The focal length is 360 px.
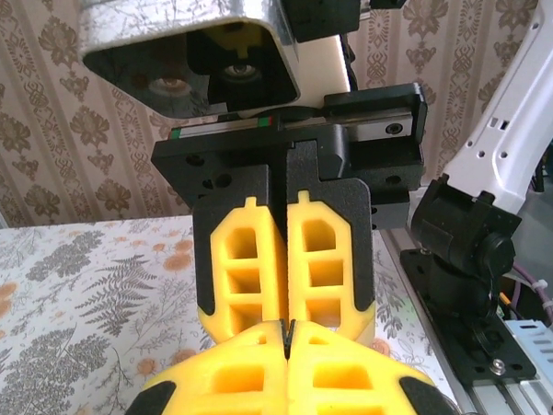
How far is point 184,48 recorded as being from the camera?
8.4 cm

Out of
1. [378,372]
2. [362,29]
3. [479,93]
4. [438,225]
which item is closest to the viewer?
[378,372]

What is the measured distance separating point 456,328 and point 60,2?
2.246 feet

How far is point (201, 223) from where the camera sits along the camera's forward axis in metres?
0.119

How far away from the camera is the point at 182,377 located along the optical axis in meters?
0.066

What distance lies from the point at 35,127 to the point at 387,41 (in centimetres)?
61.2

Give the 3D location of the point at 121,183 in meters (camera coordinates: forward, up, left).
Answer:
(0.677, 0.045, 0.291)

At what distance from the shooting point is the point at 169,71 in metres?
0.092

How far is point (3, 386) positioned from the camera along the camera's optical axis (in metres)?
0.367

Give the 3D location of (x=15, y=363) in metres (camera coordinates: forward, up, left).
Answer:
(0.390, -0.171, 0.286)

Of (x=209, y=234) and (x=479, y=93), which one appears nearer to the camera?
(x=209, y=234)

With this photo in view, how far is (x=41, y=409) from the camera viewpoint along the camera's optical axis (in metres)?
0.341

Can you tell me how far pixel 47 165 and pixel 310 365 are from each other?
737mm

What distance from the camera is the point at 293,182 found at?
0.116 meters

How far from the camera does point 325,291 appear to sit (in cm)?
10.6

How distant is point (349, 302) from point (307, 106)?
73 mm

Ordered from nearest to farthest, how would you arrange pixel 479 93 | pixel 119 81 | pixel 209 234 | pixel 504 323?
pixel 119 81, pixel 209 234, pixel 504 323, pixel 479 93

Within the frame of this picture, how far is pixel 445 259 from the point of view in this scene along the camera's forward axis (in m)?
0.342

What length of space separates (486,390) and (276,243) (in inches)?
12.72

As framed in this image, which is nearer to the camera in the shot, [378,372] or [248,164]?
[378,372]

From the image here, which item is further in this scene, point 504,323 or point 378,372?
point 504,323

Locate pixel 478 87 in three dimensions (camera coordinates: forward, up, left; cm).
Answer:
(59.7, 20.2, -34.2)

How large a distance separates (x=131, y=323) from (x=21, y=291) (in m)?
0.195
